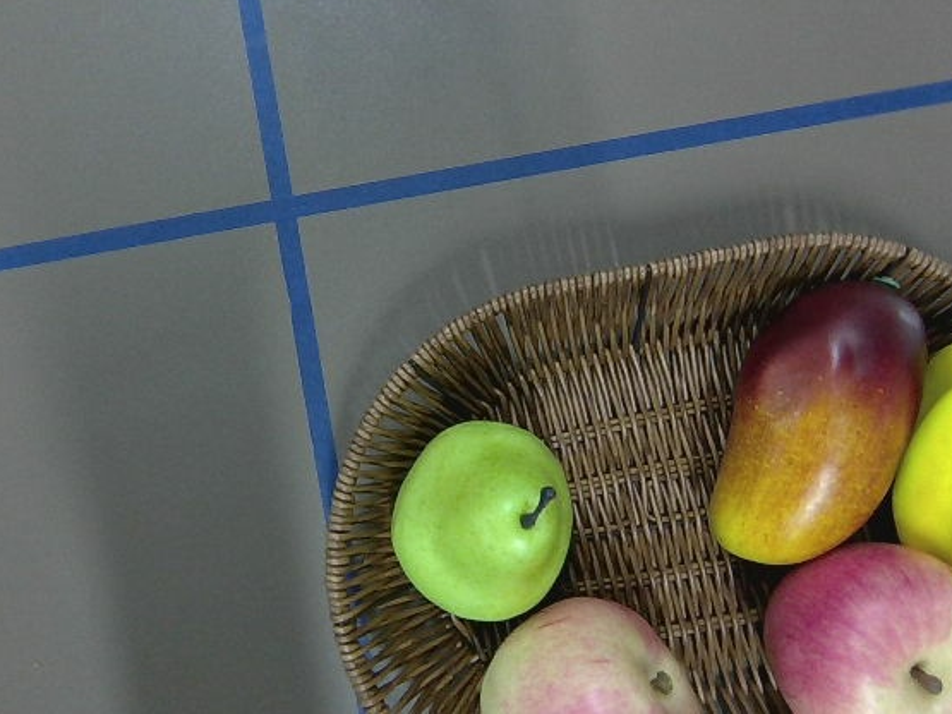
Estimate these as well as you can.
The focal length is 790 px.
| far object the basket vs the green pear | basket |
| the yellow fruit camera depth (cm) | 29.4 |
| the yellow fruit located at column 944, row 457 to the green pear located at column 481, row 517 straight line (cm) | 17.6 |
